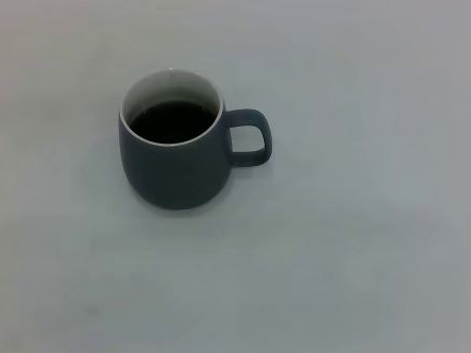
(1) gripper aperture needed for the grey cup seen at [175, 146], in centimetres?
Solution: 10
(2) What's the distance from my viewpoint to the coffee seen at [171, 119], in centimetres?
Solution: 57
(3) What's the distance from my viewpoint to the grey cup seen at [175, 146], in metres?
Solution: 0.49
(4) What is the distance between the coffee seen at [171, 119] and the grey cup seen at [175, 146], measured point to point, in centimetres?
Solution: 8
